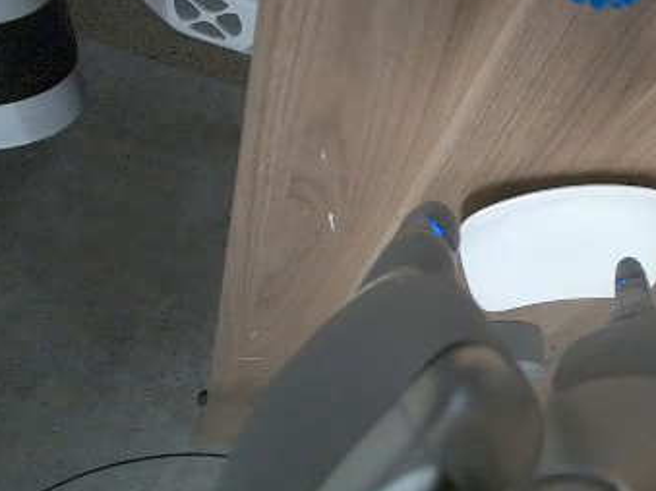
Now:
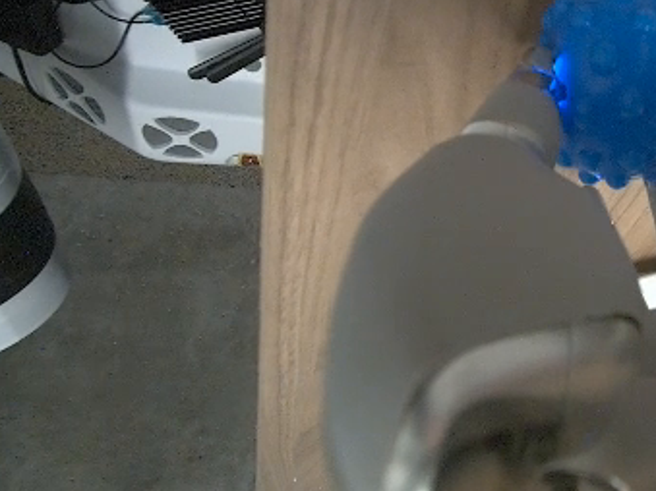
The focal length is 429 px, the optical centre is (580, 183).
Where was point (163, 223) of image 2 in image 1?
[178, 107]
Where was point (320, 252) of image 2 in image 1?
[306, 51]
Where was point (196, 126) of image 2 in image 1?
[224, 7]
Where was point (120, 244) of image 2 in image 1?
[135, 117]
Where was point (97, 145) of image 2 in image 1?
[130, 18]
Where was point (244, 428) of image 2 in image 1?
[218, 313]
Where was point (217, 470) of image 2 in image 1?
[185, 345]
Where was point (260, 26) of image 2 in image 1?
out of view
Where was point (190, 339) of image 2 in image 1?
[183, 219]
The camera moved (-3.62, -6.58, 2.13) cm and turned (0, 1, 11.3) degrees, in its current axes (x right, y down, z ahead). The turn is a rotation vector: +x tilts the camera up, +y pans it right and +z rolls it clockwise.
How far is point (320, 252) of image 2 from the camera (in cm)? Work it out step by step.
Match in image 1: (306, 51)
Lens distortion: small, but non-square pixels can throw off triangulation
Depth ≈ 20.8 cm
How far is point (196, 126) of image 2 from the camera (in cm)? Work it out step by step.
Match in image 1: (224, 7)
Lens distortion: small, but non-square pixels can throw off triangulation
Depth ≈ 69.8 cm
